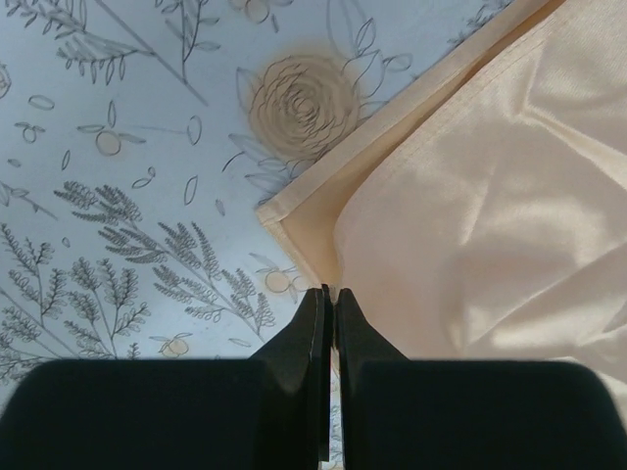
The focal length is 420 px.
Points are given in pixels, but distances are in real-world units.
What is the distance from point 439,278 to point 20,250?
182mm

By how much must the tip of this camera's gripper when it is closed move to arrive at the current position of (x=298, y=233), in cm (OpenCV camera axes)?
(-1.3, -2.1, 3.4)

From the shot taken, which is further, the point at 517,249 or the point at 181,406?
the point at 517,249

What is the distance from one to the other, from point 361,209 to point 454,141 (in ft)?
0.153

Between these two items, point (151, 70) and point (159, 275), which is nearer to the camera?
point (151, 70)

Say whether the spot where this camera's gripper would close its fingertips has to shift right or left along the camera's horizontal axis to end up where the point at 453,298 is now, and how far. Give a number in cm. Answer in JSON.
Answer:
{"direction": "right", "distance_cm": 5.9}

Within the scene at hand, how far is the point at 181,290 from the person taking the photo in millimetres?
195

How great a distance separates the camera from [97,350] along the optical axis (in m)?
0.206

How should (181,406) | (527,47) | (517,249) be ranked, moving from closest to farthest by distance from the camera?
(181,406) → (527,47) → (517,249)

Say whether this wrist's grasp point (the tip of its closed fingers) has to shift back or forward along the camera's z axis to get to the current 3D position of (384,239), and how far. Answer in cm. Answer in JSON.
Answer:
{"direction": "forward", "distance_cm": 3.3}

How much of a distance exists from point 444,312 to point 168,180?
137 millimetres

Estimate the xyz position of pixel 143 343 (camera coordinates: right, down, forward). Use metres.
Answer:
(-0.081, 0.052, 0.206)

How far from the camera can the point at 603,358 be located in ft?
0.710

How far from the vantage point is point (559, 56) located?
6.12 inches

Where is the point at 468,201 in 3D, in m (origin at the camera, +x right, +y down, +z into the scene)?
(0.067, -0.014, 0.177)

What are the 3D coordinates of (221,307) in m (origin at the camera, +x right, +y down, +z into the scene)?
(-0.042, 0.034, 0.199)

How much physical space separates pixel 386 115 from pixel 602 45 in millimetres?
86

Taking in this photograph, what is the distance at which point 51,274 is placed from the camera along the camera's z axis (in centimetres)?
18.9

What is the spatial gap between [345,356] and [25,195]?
0.513ft

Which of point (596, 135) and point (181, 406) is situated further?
point (596, 135)

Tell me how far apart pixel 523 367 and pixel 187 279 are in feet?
0.577

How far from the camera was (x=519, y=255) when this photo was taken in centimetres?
18.6

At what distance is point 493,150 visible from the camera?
6.67 inches

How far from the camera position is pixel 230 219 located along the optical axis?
182 millimetres

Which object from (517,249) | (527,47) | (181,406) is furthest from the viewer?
(517,249)

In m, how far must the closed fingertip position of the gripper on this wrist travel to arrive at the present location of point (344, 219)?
0.041

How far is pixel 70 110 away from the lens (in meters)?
0.162
